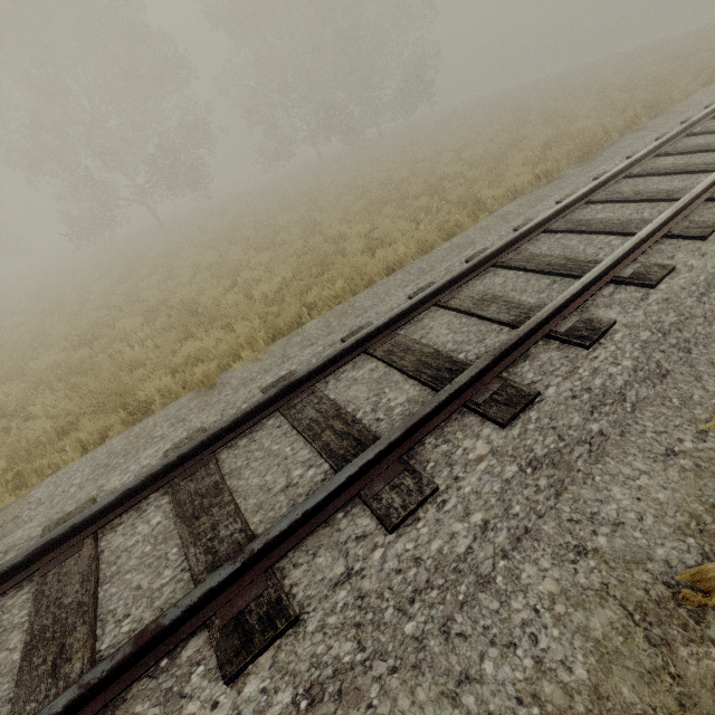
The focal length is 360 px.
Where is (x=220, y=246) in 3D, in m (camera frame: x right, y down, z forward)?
(-5.50, -4.46, 14.36)

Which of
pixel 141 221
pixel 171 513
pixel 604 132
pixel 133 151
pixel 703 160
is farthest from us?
pixel 141 221

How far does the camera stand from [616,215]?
5406 mm

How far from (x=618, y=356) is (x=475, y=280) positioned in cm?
227

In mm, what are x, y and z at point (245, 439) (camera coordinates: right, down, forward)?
(-1174, 859, 3738)

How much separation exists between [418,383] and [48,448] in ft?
18.8

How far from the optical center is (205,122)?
25.2 meters

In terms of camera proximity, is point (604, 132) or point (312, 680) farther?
point (604, 132)

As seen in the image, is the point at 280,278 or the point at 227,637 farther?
the point at 280,278

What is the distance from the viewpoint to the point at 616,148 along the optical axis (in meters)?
8.77

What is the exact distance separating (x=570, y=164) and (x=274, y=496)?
10.3m

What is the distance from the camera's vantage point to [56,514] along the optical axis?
369 cm

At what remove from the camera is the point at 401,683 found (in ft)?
6.32

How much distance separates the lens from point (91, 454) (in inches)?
189

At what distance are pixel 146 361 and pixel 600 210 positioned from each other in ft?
27.8

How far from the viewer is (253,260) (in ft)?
34.4

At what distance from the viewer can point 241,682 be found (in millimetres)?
2014

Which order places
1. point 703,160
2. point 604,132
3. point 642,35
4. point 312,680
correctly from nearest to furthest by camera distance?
point 312,680, point 703,160, point 604,132, point 642,35

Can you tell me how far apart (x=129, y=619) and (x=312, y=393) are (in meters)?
2.32

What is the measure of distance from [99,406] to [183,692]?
5542 millimetres

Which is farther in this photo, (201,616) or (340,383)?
(340,383)

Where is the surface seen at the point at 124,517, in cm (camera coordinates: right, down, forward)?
(-218, 150, 335)
